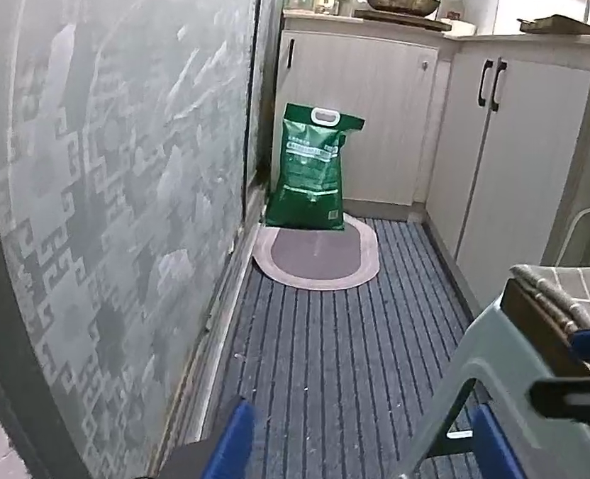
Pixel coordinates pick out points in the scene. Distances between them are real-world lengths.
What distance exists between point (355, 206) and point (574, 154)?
1030 mm

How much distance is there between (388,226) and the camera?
5.225 ft

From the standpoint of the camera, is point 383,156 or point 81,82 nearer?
point 81,82

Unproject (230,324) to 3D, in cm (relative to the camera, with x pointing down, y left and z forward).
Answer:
(18.1, 14.2, 92.3)

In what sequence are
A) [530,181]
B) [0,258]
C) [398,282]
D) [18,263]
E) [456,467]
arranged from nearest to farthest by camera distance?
1. [0,258]
2. [18,263]
3. [456,467]
4. [530,181]
5. [398,282]

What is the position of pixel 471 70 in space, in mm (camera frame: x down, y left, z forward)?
(-526, -509, 1169)

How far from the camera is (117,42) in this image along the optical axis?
12.87 inches

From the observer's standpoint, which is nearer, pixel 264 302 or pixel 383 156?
pixel 264 302

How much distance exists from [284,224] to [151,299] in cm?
100.7

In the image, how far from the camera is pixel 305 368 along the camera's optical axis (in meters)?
0.87

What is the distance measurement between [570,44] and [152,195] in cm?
74.6

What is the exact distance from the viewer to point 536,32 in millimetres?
740

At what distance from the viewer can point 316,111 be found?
1455mm

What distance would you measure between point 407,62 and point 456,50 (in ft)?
0.58

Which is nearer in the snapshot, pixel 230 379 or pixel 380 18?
pixel 230 379

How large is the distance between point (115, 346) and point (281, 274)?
82.2 cm

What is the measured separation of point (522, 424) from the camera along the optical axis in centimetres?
27.7

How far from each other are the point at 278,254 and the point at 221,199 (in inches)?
18.46

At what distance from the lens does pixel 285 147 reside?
56.58 inches

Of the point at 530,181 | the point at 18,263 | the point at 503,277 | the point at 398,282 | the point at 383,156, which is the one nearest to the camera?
the point at 18,263

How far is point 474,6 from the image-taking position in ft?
4.95

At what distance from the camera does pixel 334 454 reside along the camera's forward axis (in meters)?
0.67

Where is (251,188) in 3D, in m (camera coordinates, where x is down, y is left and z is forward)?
(-0.175, 0.150, 1.475)
